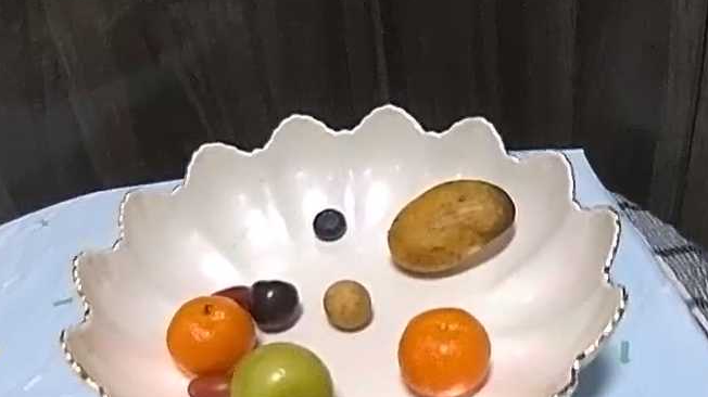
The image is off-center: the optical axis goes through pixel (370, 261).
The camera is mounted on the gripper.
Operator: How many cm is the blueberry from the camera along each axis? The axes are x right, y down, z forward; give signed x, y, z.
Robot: (-3.4, -3.6, 43.0)
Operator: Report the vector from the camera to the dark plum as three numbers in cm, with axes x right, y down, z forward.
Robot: (-6.1, 1.2, 36.6)
